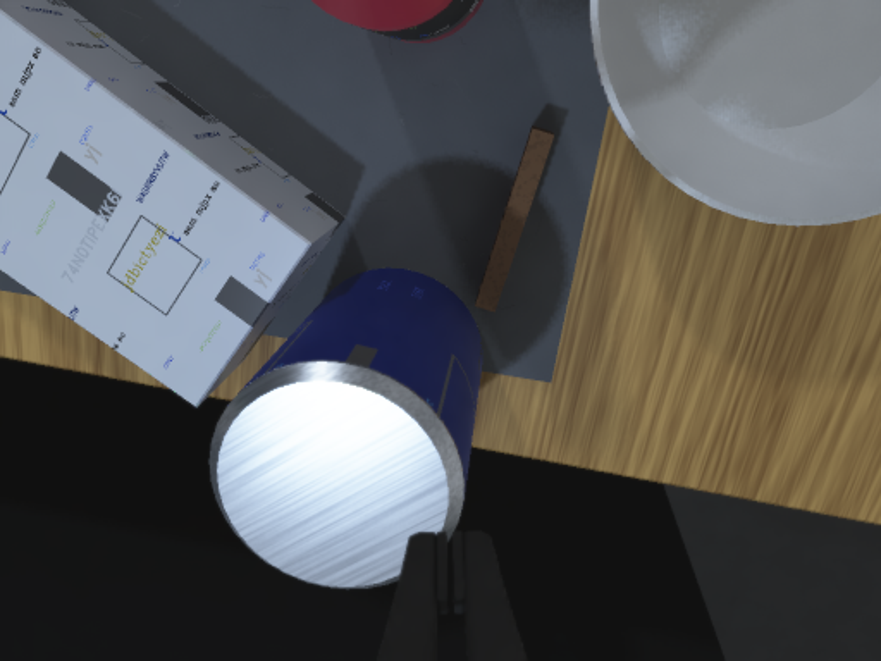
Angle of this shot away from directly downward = 20 degrees
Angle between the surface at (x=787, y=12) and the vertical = 90 degrees
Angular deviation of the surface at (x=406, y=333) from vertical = 0 degrees
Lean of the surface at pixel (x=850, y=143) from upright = 48 degrees
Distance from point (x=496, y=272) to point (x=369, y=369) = 9 cm
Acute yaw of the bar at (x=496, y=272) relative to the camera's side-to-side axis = 74 degrees
